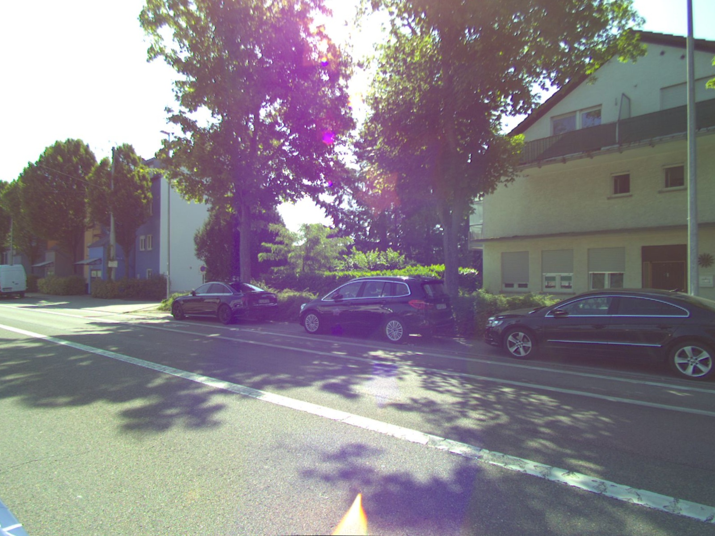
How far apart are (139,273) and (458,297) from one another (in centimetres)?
3059

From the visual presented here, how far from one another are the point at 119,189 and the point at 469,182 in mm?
26847

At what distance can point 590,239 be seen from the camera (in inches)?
703

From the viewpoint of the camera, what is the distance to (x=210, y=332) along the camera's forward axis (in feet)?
42.8

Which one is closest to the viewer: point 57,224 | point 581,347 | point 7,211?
point 581,347

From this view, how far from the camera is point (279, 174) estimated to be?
19699mm

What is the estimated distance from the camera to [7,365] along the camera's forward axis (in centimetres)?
697

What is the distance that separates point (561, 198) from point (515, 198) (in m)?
1.93

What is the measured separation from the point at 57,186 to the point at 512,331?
127ft

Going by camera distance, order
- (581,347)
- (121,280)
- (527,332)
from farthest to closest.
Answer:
1. (121,280)
2. (527,332)
3. (581,347)

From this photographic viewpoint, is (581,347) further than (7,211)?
No

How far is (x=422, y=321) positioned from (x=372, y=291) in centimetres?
183

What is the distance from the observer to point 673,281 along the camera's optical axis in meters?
16.0

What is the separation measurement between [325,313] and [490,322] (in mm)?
4436

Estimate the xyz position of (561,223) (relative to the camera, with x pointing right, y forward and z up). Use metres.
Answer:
(8.26, 18.66, 1.76)

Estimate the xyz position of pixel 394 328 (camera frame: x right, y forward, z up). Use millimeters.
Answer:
(888, 10856, -1423)

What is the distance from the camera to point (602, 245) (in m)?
17.6

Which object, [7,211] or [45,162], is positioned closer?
[45,162]

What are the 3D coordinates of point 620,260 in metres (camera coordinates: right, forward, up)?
(9.73, 17.20, 0.27)

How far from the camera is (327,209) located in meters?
36.2

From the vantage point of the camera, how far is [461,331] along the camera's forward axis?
12.2m

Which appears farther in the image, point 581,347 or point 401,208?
point 401,208

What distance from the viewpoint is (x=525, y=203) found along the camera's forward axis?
1975 centimetres
